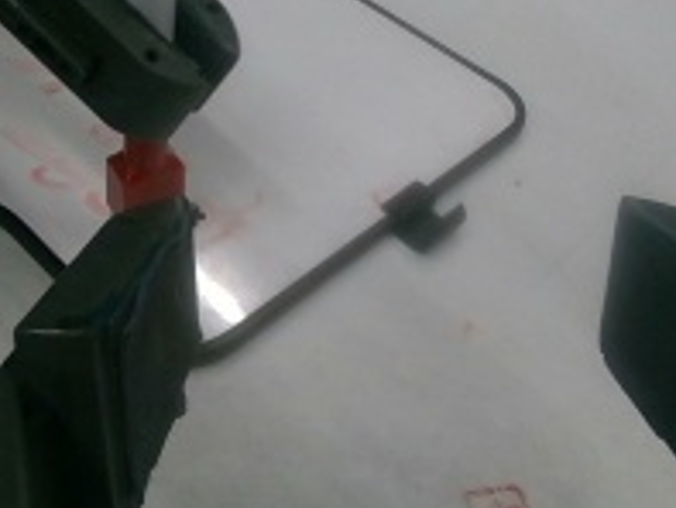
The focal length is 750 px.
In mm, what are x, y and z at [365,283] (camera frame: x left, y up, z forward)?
(-7, -8, 199)

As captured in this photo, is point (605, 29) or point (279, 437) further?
point (605, 29)

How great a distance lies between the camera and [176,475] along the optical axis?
15.8 centimetres

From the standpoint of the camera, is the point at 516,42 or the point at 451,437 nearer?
the point at 451,437

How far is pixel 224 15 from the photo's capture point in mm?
149

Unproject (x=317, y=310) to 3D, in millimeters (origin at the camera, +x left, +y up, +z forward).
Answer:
(5, -14, 190)

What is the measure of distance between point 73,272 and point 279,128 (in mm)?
155

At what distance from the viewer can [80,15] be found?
134 mm

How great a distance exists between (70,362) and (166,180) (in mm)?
104

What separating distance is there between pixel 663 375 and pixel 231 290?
11.8 cm

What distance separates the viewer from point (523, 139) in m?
0.249

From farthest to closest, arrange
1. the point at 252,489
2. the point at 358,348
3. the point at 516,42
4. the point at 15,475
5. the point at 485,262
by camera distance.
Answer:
the point at 516,42 > the point at 485,262 > the point at 358,348 > the point at 252,489 > the point at 15,475

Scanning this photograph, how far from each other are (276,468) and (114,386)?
9.6cm

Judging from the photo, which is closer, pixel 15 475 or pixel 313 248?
pixel 15 475

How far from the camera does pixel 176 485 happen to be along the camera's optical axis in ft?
0.514

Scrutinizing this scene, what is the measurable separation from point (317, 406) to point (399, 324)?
0.107ft

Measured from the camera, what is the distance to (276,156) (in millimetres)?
220

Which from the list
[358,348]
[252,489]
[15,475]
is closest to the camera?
[15,475]

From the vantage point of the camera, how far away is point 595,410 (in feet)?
0.606

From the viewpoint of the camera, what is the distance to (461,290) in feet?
0.665

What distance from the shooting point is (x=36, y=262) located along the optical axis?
0.611 feet

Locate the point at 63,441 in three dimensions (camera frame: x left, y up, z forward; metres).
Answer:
(0.027, -0.018, 0.073)

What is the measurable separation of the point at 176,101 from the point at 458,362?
0.095m
